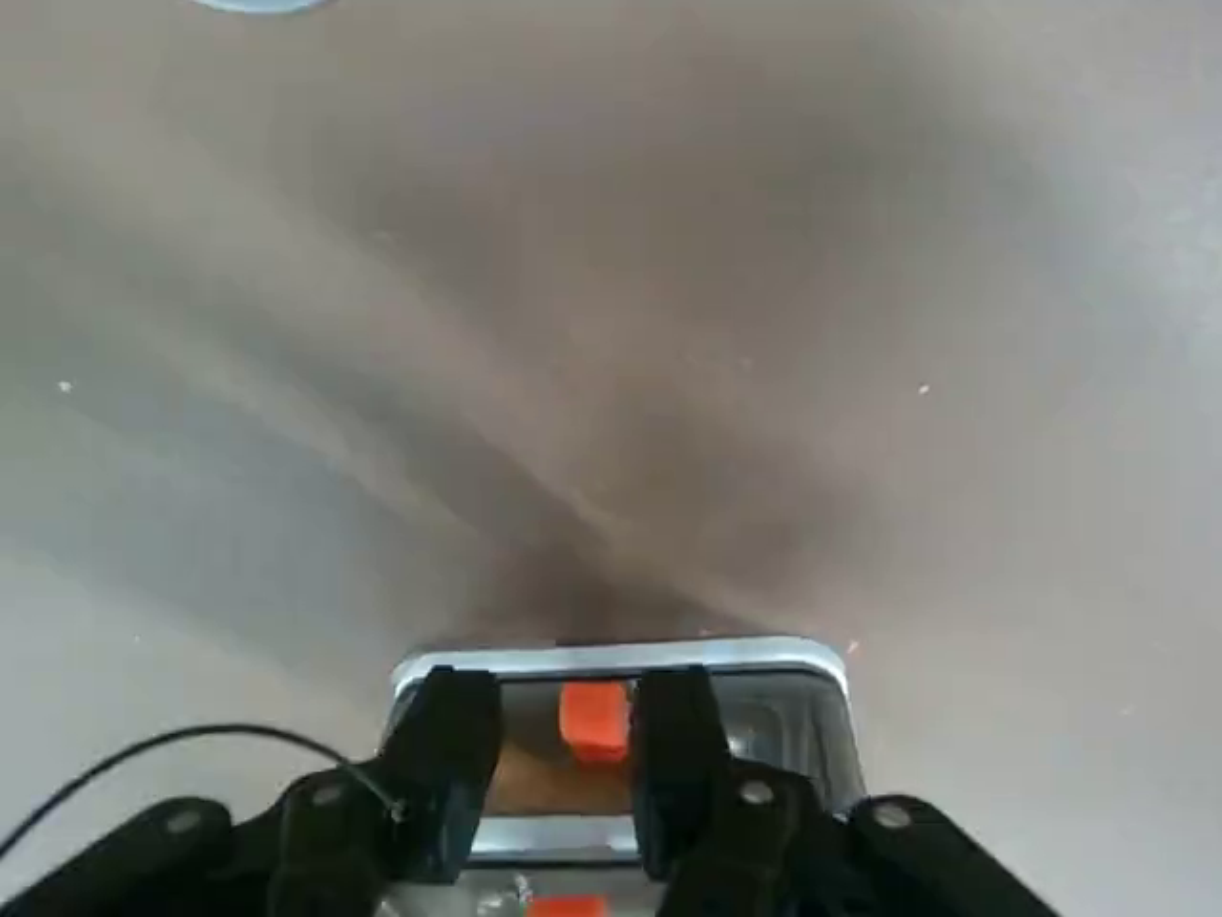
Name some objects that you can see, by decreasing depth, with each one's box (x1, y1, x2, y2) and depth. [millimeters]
1. silver metal tray: [391, 636, 863, 865], 190 mm
2. orange block: [559, 682, 628, 762], 179 mm

